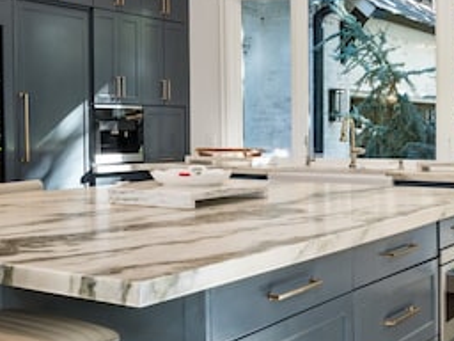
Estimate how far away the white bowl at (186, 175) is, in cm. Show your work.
Endpoints: (151, 175), (230, 175)
Real span ≈ 30.4 cm
Span in pixels = 230 - 151 = 79 px
Focal length ≈ 780 px
Distance from the camera = focal length · real span / span in pixels = 780 · 30.4 / 79 = 300.2 cm
